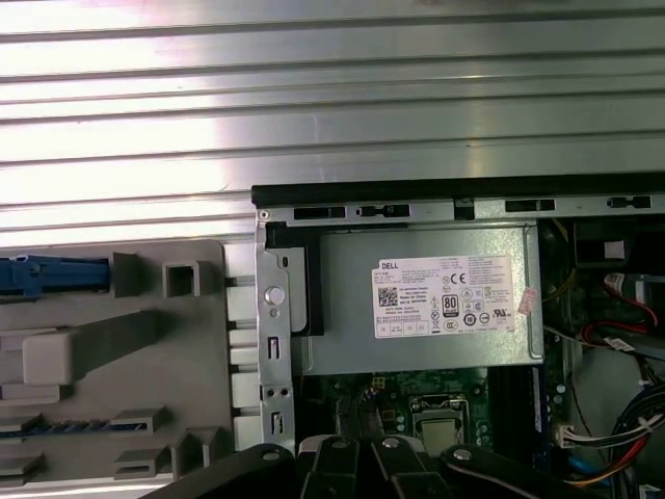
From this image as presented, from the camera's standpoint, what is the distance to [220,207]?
0.378 metres

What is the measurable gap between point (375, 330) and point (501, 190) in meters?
0.098

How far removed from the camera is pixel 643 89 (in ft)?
1.280

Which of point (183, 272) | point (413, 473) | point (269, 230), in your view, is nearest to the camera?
point (413, 473)

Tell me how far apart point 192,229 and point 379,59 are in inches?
9.29

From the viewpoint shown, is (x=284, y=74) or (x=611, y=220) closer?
(x=611, y=220)

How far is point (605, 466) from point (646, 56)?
1.238 feet

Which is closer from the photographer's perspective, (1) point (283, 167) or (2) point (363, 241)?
(2) point (363, 241)

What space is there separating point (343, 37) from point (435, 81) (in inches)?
3.80

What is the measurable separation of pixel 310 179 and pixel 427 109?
0.129 metres

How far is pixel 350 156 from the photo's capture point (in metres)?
0.383

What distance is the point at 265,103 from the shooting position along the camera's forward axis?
15.03 inches

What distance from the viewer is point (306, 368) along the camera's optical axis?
220 mm

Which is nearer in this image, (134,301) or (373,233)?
(373,233)

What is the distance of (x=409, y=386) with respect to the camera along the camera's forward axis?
359 millimetres

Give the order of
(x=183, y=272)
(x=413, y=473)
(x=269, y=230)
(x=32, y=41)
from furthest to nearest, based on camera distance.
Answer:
(x=32, y=41), (x=183, y=272), (x=269, y=230), (x=413, y=473)

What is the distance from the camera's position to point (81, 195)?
375mm

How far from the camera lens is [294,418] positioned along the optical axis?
0.683ft

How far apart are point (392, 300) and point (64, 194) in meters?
0.328

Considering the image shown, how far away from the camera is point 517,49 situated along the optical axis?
0.389 meters

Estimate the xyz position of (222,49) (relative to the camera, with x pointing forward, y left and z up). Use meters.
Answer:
(0.382, 0.102, 0.191)

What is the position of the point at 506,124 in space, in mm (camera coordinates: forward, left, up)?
(387, -165, 123)

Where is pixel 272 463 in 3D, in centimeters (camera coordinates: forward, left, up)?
(10.1, 1.5, -5.2)
